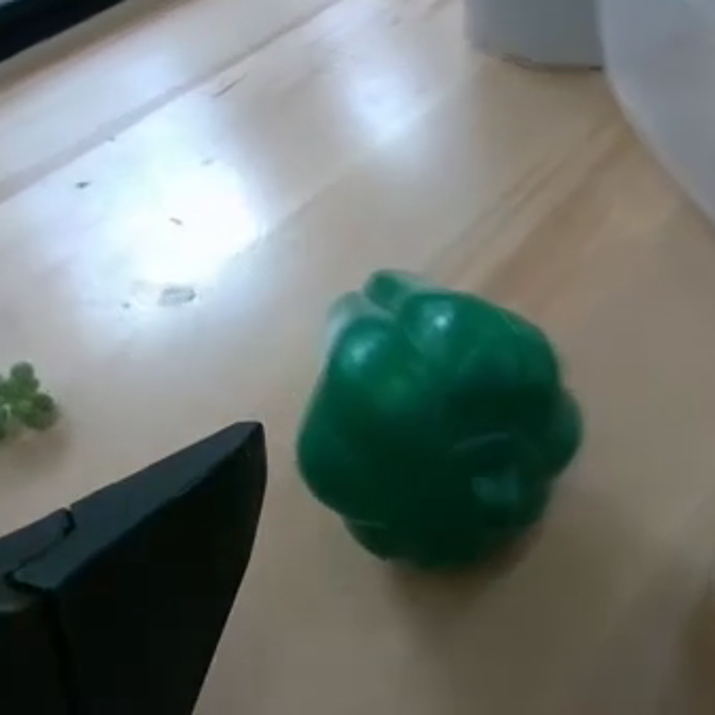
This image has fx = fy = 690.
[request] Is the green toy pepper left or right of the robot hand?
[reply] Left
